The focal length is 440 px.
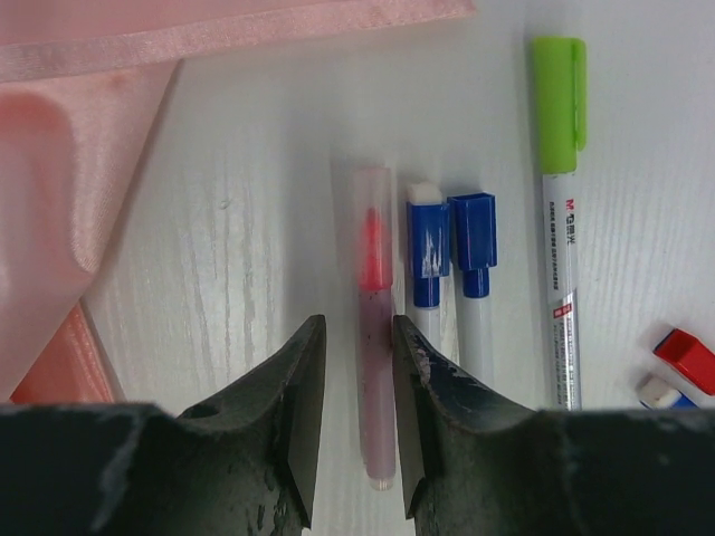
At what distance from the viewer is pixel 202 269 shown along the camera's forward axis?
145mm

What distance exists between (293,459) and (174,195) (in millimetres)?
96

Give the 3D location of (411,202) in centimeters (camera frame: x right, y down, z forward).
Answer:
(1.5, -2.1, 13.9)

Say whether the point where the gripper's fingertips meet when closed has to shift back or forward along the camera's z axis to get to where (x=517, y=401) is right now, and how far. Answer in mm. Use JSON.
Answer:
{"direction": "forward", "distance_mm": 19}

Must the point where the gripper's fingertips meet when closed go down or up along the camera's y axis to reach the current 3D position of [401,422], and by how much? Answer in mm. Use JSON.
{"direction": "down", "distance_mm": 20}

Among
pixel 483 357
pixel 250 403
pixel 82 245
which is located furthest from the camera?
pixel 483 357

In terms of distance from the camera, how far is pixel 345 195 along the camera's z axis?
142mm

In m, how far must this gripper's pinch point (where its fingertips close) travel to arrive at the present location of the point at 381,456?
0.05

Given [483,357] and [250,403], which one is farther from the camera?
[483,357]

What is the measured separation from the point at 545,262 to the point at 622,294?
3.5cm

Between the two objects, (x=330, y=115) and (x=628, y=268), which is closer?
(x=330, y=115)

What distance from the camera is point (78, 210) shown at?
0.418 ft

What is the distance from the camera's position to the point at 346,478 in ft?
0.56

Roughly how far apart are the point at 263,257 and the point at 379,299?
4.1 centimetres

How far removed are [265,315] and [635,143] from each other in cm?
13.9

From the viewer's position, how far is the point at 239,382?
90 mm

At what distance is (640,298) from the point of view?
16.1cm

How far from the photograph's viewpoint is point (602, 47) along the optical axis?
0.14m

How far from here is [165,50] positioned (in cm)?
11.6

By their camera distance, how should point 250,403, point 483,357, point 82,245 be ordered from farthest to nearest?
point 483,357, point 82,245, point 250,403

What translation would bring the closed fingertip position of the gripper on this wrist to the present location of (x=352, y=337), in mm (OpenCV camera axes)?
(-2, 6, 6)

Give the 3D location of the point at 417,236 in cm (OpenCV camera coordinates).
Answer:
(1.7, -1.0, 13.8)

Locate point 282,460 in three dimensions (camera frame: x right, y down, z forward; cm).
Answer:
(-1.3, 3.1, 6.9)

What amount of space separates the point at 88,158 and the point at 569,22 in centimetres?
15.1

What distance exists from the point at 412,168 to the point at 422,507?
0.326 feet

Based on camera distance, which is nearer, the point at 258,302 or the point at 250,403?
the point at 250,403

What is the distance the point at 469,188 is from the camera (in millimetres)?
145
